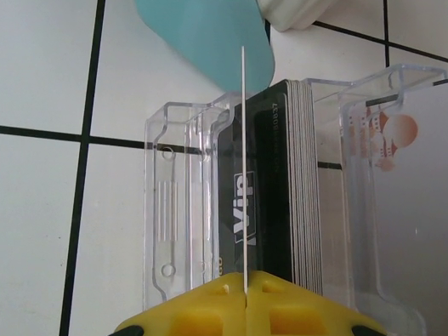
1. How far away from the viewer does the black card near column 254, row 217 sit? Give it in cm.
12.9cm
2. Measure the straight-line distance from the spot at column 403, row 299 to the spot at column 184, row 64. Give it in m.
0.158m
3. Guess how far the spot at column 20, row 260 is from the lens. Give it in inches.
6.1in
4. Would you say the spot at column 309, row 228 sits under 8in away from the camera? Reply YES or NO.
YES
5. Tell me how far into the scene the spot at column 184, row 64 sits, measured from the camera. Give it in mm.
194mm
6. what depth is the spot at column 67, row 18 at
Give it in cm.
17.7cm
